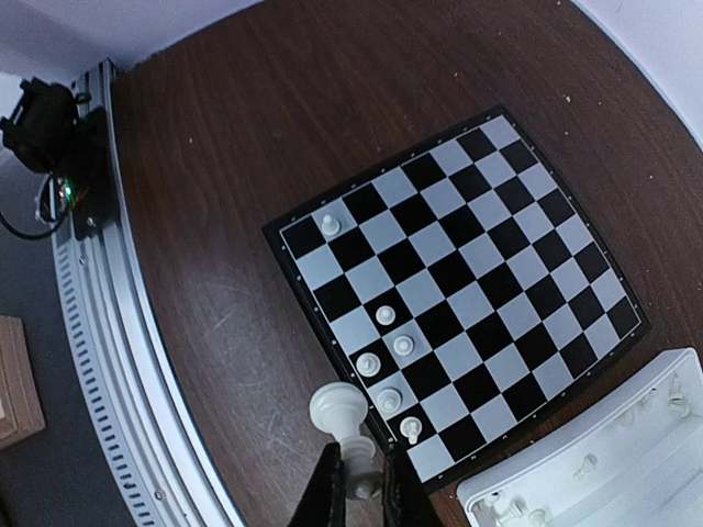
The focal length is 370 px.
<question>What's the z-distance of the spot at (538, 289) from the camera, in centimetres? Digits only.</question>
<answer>30.4</answer>
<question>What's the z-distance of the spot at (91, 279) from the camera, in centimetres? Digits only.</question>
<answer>35.1</answer>
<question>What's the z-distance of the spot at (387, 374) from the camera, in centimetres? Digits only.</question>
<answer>29.6</answer>
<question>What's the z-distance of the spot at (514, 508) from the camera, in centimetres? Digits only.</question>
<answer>25.9</answer>
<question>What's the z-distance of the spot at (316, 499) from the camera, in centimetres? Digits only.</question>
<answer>6.5</answer>
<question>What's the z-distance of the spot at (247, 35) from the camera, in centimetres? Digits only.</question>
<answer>42.9</answer>
